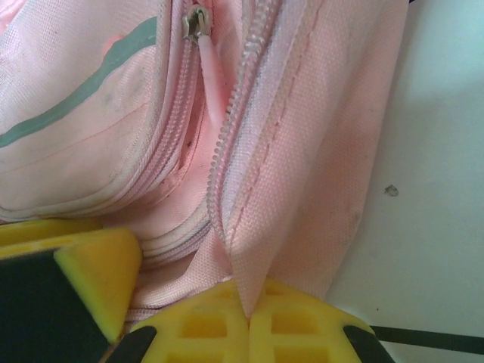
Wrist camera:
my fingertips and the open zip located at (x=228, y=151), less than 0.026 m apart? nope
